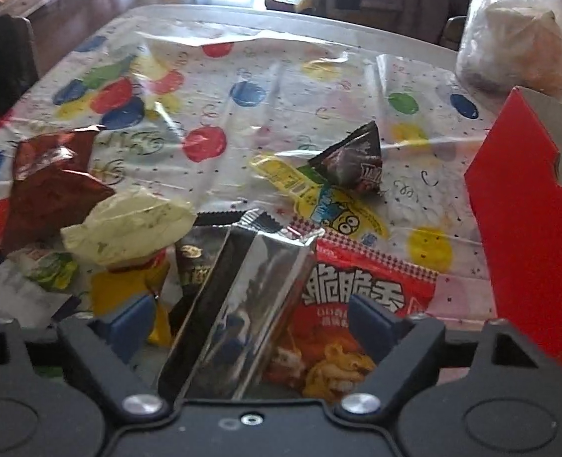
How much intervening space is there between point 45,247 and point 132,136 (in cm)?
13.3

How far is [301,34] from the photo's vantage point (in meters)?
0.482

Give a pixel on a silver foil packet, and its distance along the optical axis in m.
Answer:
[251,301], 0.171 m

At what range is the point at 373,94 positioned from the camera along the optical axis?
0.400 meters

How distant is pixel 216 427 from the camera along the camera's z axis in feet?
0.174

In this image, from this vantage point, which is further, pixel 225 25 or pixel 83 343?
pixel 225 25

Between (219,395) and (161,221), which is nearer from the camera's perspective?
(219,395)

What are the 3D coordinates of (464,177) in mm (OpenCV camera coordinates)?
(181, -48, 332)

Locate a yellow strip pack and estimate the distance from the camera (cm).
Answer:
(311, 191), 27.9 cm

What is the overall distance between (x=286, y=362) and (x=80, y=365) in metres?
0.124

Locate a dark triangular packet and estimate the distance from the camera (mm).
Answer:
(356, 161), 267 mm

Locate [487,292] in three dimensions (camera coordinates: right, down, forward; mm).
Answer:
(161, 51, 255)

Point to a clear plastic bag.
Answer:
(525, 36)

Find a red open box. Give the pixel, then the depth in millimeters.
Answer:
(545, 231), 204 millimeters

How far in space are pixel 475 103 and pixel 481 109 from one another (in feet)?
0.042

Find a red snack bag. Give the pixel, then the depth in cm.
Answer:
(328, 334), 18.7 cm

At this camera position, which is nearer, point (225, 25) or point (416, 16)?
point (225, 25)

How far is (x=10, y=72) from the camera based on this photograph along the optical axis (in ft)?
1.556

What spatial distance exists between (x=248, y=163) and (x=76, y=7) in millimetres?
3203

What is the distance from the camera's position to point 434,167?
335 millimetres

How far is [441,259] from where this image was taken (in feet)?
0.879

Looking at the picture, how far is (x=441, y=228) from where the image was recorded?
11.33 inches

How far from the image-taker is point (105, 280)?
0.671 ft
